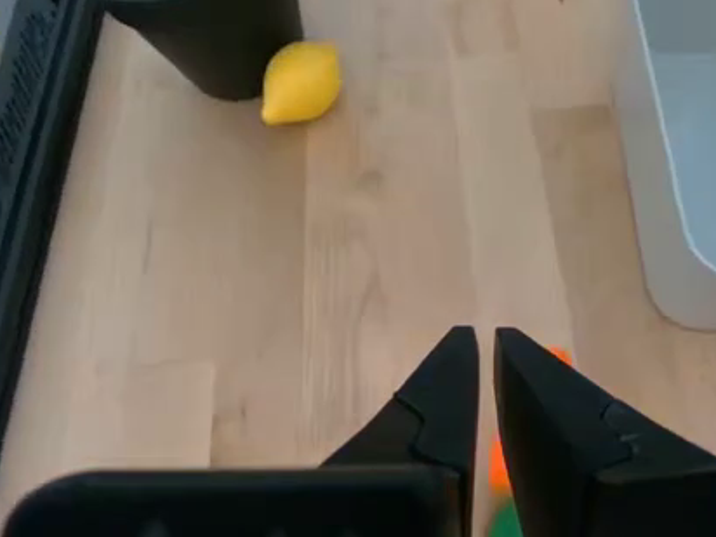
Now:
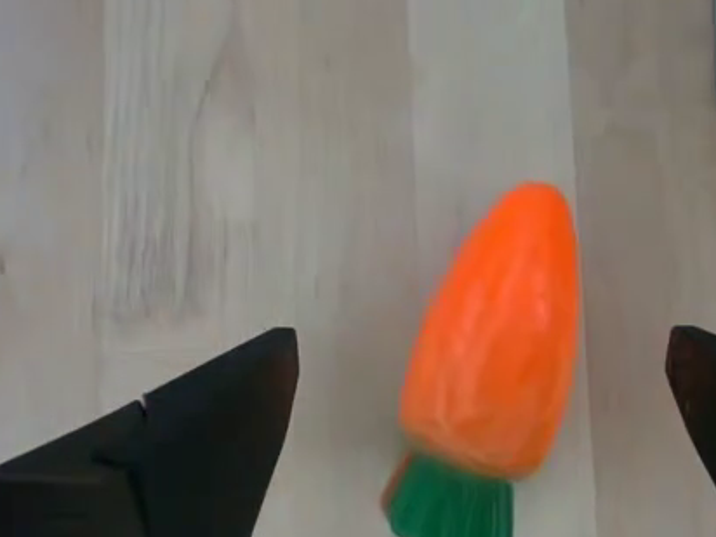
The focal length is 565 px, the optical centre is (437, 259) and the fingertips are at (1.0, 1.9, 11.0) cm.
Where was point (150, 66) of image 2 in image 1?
[329, 296]
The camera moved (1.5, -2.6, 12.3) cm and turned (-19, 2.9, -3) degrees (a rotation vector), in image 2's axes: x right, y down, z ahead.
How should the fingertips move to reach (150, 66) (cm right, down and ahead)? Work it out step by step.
In image 1: (329, 296)
Lens distortion: small
Without the rotation = (329, 296) rotated by (19, -2.9, 3) degrees = (298, 97)
Disparity in x = 298 − 150 = 148 px
Pixels from centre = 298 − 437 = -139 px
Depth = (focal length × move right − pixels from centre × move ahead) / disparity = (565 × 1.5 − (-139) × 12.3) / 148 = (847.5 − (-1709.7)) / 148 = 2557.2 / 148 = 17.3 cm
Right of the camera = (x − centre x) × depth / focal length = (150 − 437) × 17.3 / 565 = -8.8 cm
Down from the camera = (y − centre y) × depth / focal length = (66 − 259) × 17.3 / 565 = -5.9 cm
From the fingertips = (right, down, depth) − fingertips = (-8.8, -5.9, 17.3) − (1.0, 1.9, 11.0) = (-9.8, -7.8, 6.3) cm
Is that point where the fingertips would close? no
